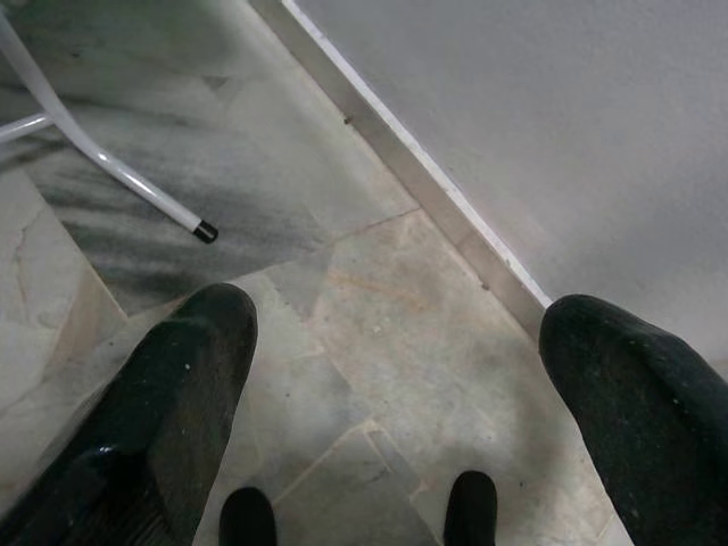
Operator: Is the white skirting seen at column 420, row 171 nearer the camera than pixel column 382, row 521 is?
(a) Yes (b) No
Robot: (b)
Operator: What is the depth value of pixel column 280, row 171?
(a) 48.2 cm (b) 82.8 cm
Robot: (b)
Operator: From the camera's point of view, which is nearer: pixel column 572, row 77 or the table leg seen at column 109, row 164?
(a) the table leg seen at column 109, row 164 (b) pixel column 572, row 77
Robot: (b)
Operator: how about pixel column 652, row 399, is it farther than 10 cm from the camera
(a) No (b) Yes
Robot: (a)
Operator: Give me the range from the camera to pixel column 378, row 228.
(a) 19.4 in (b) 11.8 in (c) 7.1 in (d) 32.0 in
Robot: (d)
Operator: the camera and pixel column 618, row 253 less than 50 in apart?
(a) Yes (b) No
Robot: (a)
